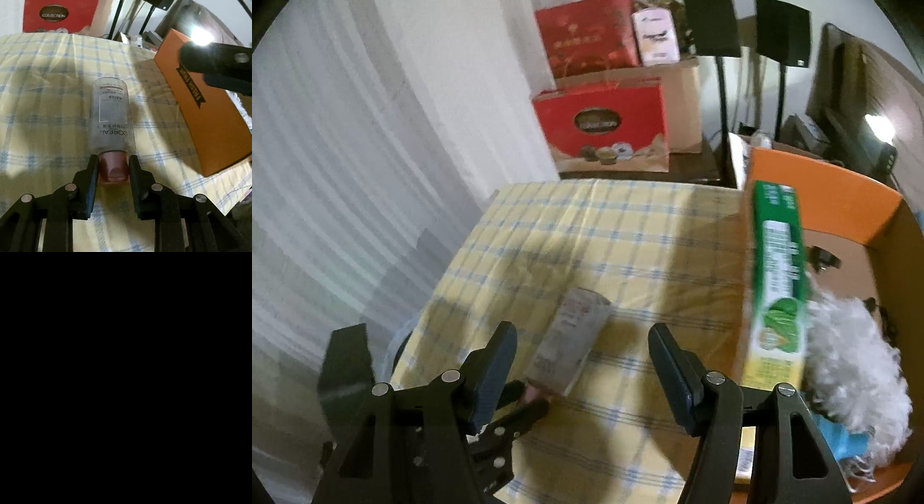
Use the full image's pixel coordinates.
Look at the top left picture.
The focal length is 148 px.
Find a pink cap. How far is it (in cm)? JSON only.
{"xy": [113, 168], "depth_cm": 11.6}
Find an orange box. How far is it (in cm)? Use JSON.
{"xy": [204, 110], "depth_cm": 18.3}
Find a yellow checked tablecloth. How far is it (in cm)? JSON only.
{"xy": [19, 112], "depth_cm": 14.5}
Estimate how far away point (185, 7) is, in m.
0.734
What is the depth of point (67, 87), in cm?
18.8
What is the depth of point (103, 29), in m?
0.615
